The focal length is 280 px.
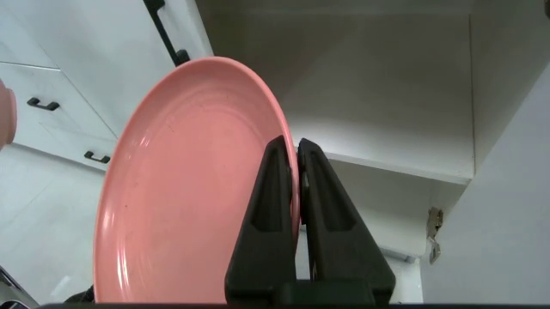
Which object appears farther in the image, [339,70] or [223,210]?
[339,70]

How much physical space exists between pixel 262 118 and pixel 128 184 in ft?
0.37

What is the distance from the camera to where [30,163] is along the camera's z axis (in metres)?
1.24

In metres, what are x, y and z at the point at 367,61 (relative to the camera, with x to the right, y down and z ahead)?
(0.203, -0.206, 0.604)

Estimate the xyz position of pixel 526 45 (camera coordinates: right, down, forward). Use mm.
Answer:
(277, -122, 304)

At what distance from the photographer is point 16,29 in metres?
0.52

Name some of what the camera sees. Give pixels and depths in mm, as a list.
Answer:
- plate [190,189]: 164 mm

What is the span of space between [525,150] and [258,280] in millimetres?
330

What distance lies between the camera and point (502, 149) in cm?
31.5

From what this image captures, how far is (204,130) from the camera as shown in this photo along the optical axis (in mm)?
162

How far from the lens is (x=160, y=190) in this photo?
0.582 ft

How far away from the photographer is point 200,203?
0.517 ft

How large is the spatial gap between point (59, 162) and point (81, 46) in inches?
37.85

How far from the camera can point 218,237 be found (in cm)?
14.5

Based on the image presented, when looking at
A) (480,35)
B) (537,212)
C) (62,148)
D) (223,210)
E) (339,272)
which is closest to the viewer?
(339,272)

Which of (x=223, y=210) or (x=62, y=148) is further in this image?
(x=62, y=148)

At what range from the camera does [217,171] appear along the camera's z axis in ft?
0.50

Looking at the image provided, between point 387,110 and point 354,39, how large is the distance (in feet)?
0.84
